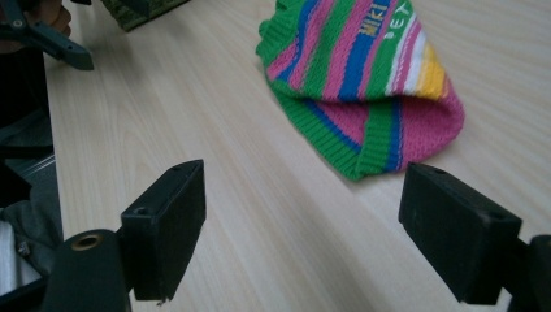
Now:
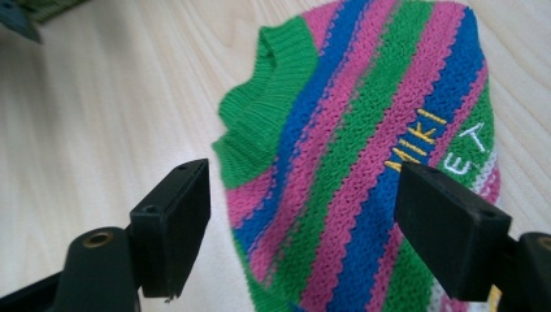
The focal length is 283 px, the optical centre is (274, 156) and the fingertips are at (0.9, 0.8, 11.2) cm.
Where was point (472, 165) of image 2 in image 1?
[404, 21]
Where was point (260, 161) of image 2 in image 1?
[289, 36]
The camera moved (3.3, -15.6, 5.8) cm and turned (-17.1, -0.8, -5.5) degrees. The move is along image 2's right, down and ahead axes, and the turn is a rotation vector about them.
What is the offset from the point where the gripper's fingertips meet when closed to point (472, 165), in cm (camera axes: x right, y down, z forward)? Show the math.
Match in image 1: (404, 21)
Lens distortion: small
Without the rotation = (404, 21) rotated by (17.1, 0.8, 5.5) degrees = (458, -88)
Disparity in y = -88 - 165 = -253 px
Pixels from centre = -88 - 156 = -244 px
Depth = (focal length * move down - pixels from centre * move ahead) / disparity = (283 * (-15.6) - (-244) * 5.8) / (-253) = (-4414.8 - (-1415.2)) / (-253) = -2999.6 / (-253) = 11.9 cm
Right of the camera = (x - centre x) * depth / focal length = (472 - 274) * 11.9 / 283 = 8.3 cm
Down from the camera = (y - centre y) * depth / focal length = (165 - 156) * 11.9 / 283 = 0.4 cm
Offset = (right, down, depth) - fingertips = (8.3, 0.4, 11.9) - (0.9, 0.8, 11.2) = (7.4, -0.4, 0.7) cm
If I closed now, would that point be between the fingertips? no
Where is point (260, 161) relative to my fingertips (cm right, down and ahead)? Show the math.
Match in image 1: (289, 36)
Lens distortion: small
Without the rotation = (289, 36) rotated by (17.1, 0.8, 5.5) degrees = (315, -79)
Disparity in y = -79 - 161 = -240 px
Pixels from centre = -79 - 156 = -235 px
Depth = (focal length * move down - pixels from centre * move ahead) / disparity = (283 * (-15.6) - (-235) * 5.8) / (-240) = (-4414.8 - (-1363)) / (-240) = -3051.8 / (-240) = 12.7 cm
Right of the camera = (x - centre x) * depth / focal length = (260 - 274) * 12.7 / 283 = -0.6 cm
Down from the camera = (y - centre y) * depth / focal length = (161 - 156) * 12.7 / 283 = 0.2 cm
Offset = (right, down, depth) - fingertips = (-0.6, 0.2, 12.7) - (0.9, 0.8, 11.2) = (-1.5, -0.6, 1.5) cm
If I closed now, would that point be between the fingertips? no
